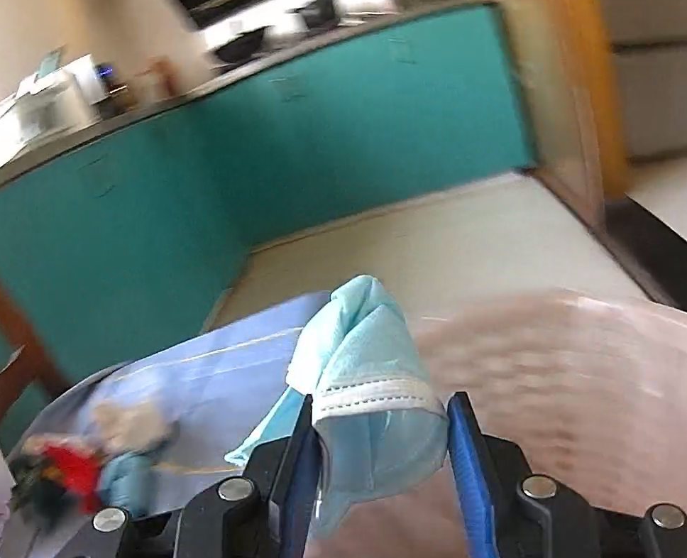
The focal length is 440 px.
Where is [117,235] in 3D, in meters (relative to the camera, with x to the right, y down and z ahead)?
(-0.630, -0.124, 1.094)

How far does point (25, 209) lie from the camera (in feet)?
2.568

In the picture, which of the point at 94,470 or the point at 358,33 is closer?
the point at 94,470

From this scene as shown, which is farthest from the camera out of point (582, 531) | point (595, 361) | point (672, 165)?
point (672, 165)

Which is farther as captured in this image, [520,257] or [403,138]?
[403,138]

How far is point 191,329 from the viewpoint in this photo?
133.8 centimetres

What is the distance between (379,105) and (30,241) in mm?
1306

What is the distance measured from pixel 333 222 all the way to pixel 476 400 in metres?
1.623

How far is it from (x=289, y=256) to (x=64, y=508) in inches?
58.56

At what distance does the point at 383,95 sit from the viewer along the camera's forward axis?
158.5 centimetres

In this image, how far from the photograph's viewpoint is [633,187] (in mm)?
1323

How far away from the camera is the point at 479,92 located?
1.540 metres

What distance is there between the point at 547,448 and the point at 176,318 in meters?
1.203

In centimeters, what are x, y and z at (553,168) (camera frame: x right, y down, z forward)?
(75.2, -40.9, 141.6)

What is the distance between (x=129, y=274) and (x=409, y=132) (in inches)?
45.27

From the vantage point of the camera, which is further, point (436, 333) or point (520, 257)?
point (520, 257)

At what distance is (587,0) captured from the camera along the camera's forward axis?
2.922 ft

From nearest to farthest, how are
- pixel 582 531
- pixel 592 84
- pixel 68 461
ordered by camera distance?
pixel 582 531
pixel 68 461
pixel 592 84

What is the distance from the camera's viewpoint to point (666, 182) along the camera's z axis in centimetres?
127.0

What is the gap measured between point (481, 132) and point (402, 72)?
1.305 ft

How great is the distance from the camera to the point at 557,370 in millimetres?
251

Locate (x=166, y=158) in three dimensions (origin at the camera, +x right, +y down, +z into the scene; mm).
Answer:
(-625, -420, 1401)

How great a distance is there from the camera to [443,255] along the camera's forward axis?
1371 millimetres
